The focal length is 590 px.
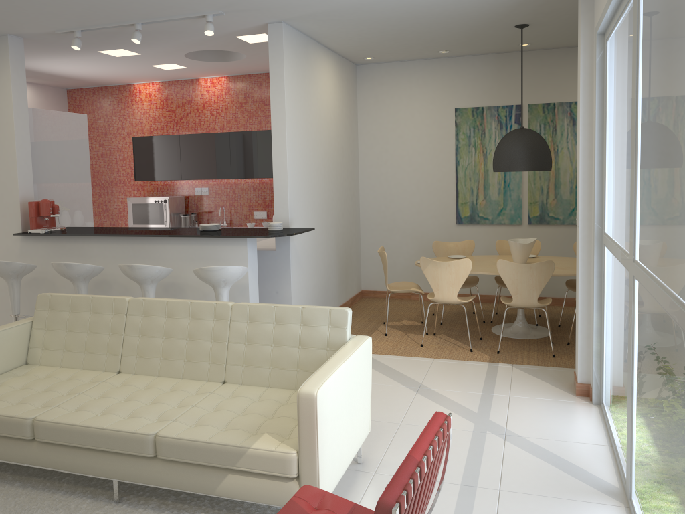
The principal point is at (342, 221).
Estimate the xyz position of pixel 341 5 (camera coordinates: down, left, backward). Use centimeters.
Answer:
(-189, 1, -517)

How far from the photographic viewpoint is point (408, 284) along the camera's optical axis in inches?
264

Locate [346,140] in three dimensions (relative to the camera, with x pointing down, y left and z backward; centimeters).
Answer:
(-105, -6, -760)

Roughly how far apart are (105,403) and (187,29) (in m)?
3.84

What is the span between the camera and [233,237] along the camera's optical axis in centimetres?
520

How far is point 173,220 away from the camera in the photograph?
8.68 metres

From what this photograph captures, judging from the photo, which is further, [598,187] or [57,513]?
[598,187]

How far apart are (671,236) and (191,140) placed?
727cm

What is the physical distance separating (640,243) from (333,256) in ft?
15.0

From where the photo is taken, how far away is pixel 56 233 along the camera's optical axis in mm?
5796

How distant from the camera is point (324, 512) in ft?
7.82

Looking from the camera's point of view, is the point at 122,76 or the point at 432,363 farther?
the point at 122,76

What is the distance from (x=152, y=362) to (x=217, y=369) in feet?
1.59

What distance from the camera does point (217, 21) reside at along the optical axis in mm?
5625

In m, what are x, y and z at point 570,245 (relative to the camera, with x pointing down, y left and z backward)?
(0.30, -2.85, -7.38)

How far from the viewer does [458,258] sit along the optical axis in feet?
22.3

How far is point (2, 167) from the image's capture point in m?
6.06

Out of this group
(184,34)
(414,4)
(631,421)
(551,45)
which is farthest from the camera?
(551,45)

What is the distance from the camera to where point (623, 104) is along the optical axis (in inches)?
131

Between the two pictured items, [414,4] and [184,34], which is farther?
[184,34]

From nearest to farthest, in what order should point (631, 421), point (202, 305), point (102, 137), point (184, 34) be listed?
point (631, 421)
point (202, 305)
point (184, 34)
point (102, 137)

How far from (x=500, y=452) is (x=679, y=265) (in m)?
2.04

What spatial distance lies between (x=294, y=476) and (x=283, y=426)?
1.04ft
